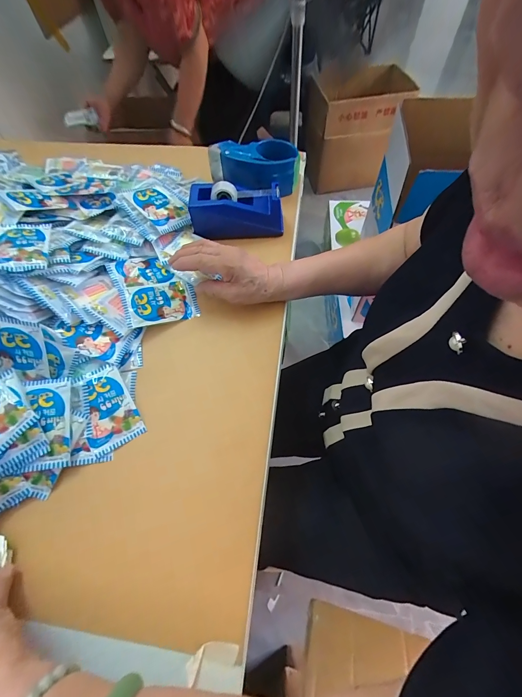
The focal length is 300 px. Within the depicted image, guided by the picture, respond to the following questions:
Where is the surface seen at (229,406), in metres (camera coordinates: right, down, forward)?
(-0.043, 0.081, 0.419)

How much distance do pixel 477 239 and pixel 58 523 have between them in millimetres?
448

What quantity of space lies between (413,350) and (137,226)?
43.6 centimetres

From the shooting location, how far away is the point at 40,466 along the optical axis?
338 millimetres

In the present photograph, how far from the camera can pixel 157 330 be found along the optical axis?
1.419 ft

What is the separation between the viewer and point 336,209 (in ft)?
3.738

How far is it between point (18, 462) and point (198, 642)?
0.263 metres

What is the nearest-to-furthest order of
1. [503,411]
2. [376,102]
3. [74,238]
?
[503,411]
[74,238]
[376,102]

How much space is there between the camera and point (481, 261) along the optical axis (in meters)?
0.093

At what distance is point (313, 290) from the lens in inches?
17.39

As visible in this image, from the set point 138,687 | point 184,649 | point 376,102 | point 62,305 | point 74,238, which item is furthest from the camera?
point 376,102

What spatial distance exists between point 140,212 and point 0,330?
0.840ft

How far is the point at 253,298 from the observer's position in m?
0.417

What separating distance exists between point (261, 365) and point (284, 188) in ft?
1.111

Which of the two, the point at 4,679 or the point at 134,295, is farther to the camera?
the point at 134,295

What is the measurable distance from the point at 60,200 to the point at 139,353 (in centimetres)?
28.0

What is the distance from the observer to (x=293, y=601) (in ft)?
2.627

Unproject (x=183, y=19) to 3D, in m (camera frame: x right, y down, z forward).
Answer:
(-0.176, -0.746, 0.678)

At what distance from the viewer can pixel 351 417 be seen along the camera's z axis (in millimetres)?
385

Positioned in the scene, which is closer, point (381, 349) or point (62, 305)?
point (381, 349)

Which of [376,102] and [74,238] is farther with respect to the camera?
[376,102]

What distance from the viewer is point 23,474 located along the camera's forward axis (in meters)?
0.337

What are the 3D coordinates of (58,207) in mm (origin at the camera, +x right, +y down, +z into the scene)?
(-313, -217, 461)
